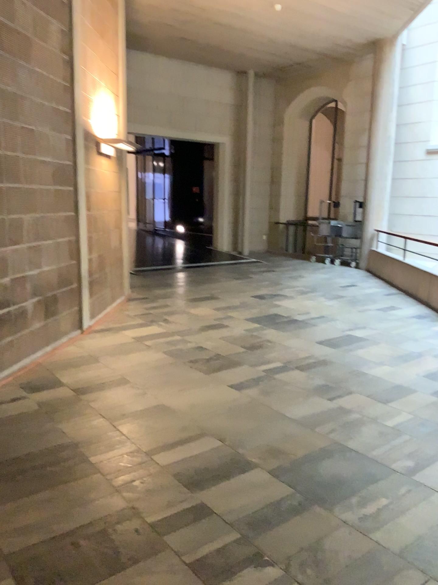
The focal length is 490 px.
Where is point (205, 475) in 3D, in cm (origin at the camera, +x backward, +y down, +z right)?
(-268, 101, -8)

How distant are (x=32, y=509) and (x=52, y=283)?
2.75 m

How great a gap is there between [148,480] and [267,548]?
0.78 m

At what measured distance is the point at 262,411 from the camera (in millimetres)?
3514

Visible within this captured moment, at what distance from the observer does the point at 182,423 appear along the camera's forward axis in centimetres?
331

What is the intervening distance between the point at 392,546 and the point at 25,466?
6.41 feet

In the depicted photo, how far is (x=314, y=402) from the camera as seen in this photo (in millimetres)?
3676

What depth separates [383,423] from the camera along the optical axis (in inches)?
132

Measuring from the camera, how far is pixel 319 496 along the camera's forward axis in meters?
2.51

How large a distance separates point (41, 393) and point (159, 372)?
0.99 m

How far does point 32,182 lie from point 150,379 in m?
2.00

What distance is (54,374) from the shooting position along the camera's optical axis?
4.11 meters

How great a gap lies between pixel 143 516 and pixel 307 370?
235cm

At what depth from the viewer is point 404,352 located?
4.87 meters

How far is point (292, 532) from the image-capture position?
223 cm

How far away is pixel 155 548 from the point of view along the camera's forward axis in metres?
2.12

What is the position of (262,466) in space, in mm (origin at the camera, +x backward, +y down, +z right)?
(-2787, 1001, 242)

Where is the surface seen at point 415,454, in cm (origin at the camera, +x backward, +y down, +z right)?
(-293, 98, 117)
